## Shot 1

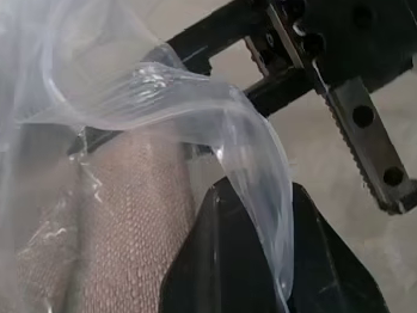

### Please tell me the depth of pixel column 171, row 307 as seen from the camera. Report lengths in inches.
2.5

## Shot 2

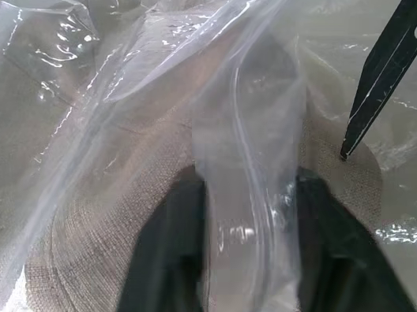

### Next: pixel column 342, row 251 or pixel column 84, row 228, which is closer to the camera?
pixel column 342, row 251

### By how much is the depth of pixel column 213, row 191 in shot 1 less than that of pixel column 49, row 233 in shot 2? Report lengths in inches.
1.4

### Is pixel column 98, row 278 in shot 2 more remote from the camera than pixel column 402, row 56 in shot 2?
no

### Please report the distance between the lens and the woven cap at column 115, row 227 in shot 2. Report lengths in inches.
4.1

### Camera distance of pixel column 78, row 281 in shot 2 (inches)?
4.0

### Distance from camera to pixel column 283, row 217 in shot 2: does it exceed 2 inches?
yes

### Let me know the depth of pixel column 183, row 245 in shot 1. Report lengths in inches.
2.8

